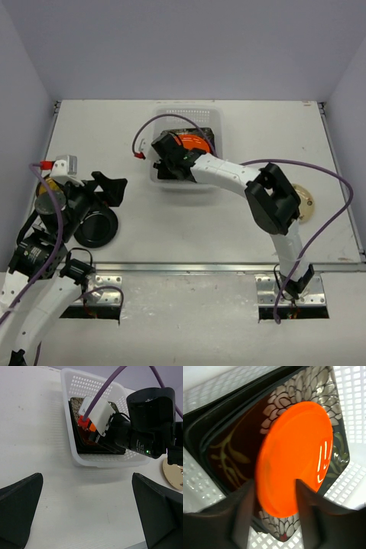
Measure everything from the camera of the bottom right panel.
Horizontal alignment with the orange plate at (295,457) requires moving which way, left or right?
right
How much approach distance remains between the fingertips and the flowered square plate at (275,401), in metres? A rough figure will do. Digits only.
0.07
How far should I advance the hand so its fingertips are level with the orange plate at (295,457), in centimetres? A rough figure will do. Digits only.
4
